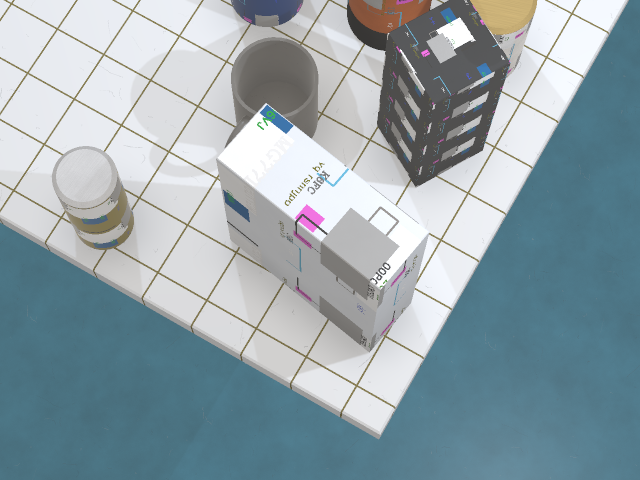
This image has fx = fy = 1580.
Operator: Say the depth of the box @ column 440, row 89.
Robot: 1.22 m
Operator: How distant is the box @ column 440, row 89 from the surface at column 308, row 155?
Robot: 0.12 m
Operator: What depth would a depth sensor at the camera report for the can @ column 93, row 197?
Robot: 1.27 m
